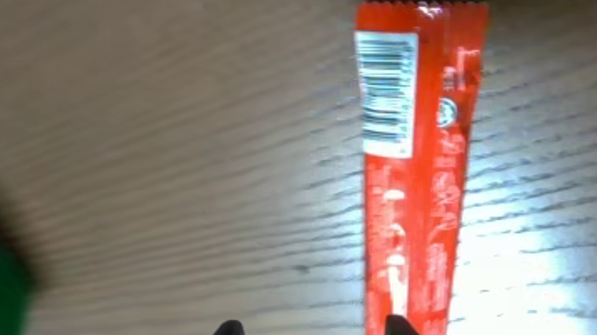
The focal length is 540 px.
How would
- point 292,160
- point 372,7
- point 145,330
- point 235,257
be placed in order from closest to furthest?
1. point 372,7
2. point 292,160
3. point 235,257
4. point 145,330

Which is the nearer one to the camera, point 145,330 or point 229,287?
point 229,287

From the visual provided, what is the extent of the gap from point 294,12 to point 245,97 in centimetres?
3.1

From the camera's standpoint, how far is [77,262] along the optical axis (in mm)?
222

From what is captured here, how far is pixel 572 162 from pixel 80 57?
15.8 cm

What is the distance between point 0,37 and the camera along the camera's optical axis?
19.3 cm

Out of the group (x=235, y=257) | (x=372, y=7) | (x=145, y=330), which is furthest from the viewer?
(x=145, y=330)

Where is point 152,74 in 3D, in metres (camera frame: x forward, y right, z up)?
(0.178, -0.048, 0.031)

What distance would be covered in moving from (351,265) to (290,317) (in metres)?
0.034

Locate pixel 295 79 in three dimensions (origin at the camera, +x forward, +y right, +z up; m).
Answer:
(0.162, -0.001, 0.026)

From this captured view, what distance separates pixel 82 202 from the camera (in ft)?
0.686

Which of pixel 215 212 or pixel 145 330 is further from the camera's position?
pixel 145 330

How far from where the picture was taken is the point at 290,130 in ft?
0.554

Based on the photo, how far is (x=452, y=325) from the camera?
0.175 metres

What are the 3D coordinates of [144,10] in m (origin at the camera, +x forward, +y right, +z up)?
(0.170, -0.048, 0.049)

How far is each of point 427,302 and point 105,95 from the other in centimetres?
12.6

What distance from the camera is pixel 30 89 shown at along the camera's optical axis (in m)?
0.197

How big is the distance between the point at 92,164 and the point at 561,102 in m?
0.157

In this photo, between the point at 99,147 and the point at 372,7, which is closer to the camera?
the point at 372,7

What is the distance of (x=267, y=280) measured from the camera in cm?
19.3

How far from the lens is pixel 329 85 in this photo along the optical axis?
0.159m

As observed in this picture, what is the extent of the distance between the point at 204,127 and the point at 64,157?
0.205 ft

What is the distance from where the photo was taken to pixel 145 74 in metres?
0.179
